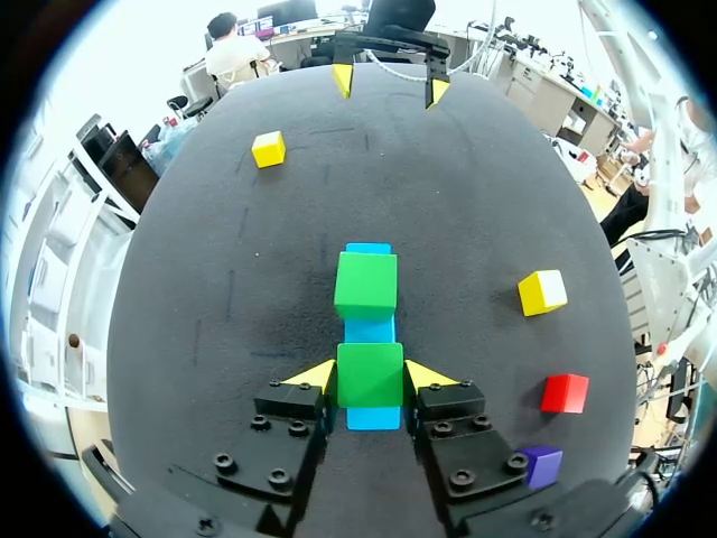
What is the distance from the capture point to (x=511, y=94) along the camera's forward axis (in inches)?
48.98

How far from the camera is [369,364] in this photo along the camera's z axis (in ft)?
0.334

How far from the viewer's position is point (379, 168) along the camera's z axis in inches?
9.20

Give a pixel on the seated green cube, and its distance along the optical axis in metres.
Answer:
[366, 286], 0.117 metres

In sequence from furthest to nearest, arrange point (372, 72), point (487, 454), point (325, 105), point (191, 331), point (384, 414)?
1. point (372, 72)
2. point (325, 105)
3. point (191, 331)
4. point (384, 414)
5. point (487, 454)

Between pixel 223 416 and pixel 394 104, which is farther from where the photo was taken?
pixel 394 104

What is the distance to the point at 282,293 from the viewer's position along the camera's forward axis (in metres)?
0.178

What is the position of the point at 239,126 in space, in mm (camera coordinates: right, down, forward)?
(-216, -246, 290)

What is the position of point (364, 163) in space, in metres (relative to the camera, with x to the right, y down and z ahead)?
(-0.005, -0.121, 0.237)

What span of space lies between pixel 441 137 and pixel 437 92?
7.9cm

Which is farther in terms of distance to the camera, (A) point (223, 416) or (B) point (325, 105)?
(B) point (325, 105)

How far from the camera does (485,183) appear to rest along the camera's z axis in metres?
0.230

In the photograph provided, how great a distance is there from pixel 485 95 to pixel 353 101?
0.965 feet

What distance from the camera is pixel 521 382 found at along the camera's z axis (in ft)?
0.480

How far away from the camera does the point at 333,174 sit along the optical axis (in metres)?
0.230

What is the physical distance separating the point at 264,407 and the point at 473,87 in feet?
1.999

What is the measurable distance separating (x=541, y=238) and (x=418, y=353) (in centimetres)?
18.3

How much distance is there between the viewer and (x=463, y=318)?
170mm
